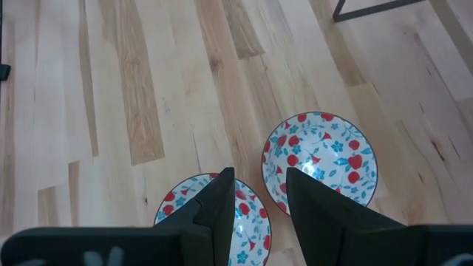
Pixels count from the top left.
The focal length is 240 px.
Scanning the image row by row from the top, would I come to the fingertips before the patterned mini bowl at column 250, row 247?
yes
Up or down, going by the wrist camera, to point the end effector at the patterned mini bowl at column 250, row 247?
down
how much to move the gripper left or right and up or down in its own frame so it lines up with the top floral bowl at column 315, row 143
85 millimeters right and 58 millimeters down
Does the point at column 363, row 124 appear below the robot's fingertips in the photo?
no
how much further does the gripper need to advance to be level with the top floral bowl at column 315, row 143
179 millimeters
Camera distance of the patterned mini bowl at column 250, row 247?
264 millimeters
